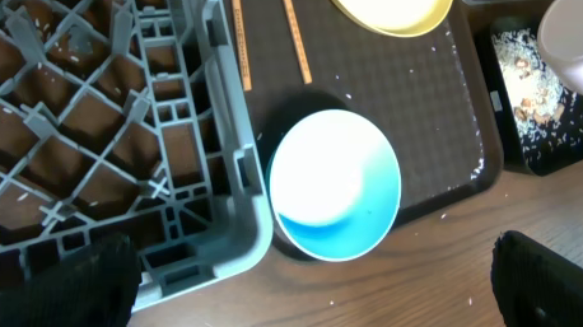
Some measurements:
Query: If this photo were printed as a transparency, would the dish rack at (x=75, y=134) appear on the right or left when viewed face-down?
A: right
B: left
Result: A
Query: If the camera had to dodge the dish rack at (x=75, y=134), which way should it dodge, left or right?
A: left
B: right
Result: B
